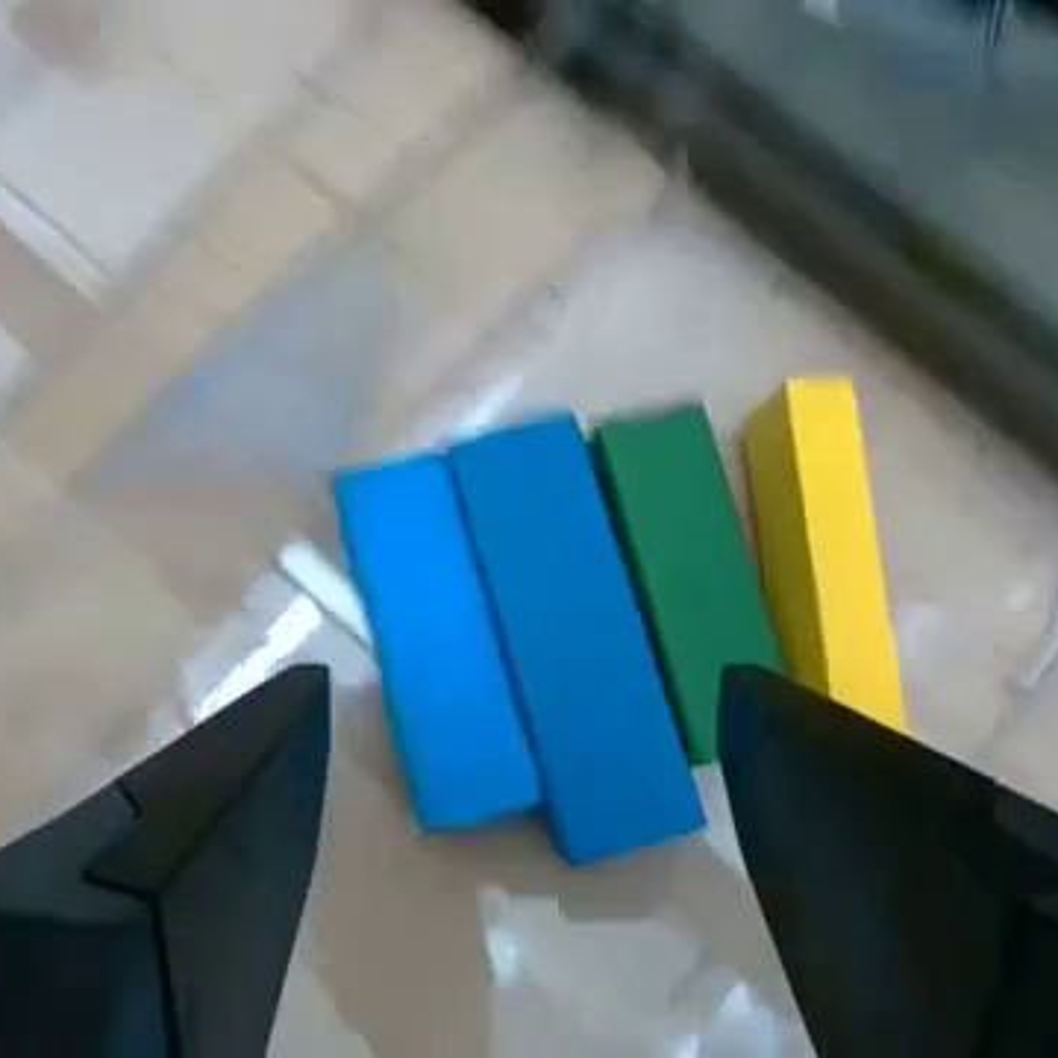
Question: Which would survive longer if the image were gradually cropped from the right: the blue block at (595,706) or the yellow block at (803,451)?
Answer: The blue block

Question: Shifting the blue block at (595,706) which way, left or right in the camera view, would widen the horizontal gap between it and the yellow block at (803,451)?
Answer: Left

